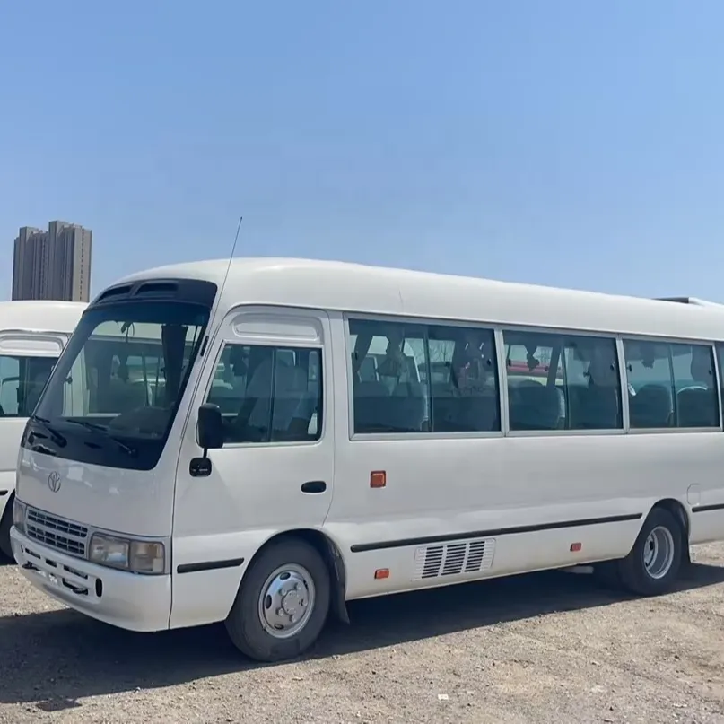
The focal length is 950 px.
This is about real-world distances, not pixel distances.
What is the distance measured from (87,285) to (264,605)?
19.8 m

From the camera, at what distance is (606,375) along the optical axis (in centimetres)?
877

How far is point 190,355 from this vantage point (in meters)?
6.11

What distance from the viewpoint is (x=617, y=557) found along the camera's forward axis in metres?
8.76

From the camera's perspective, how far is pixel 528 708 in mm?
5754

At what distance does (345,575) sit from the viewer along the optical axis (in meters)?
6.68

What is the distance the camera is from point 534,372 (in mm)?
8125

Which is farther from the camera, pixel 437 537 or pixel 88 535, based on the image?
pixel 437 537

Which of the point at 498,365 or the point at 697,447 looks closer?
the point at 498,365

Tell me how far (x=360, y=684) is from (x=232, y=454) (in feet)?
5.54

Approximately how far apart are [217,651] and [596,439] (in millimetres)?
3862

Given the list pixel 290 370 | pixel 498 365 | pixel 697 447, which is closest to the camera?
pixel 290 370

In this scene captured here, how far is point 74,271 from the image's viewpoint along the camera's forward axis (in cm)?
2439

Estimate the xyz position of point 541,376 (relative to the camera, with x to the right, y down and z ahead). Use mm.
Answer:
(1554, 124, 8188)

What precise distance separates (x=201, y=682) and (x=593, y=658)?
9.36 ft

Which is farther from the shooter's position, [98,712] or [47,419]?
[47,419]

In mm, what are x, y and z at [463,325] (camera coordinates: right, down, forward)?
(819, -297, 7633)

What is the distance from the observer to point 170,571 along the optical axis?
5.77 metres

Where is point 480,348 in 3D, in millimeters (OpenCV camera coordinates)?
(971, -110, 7750)

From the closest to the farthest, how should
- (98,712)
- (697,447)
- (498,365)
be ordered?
(98,712)
(498,365)
(697,447)

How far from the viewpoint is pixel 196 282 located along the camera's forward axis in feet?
21.0

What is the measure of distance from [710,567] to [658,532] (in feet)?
6.46

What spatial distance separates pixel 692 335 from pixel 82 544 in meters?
6.54
